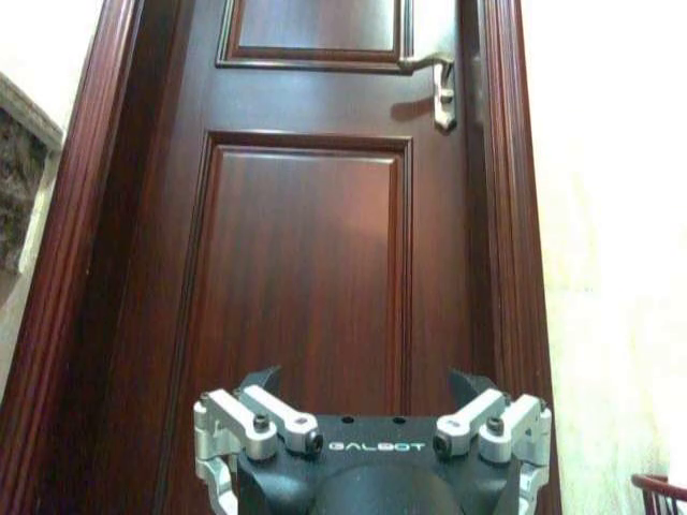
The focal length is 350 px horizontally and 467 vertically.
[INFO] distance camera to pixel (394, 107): 76.7 cm.
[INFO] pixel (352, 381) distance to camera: 64.3 cm.
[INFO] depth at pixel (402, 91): 77.6 cm.
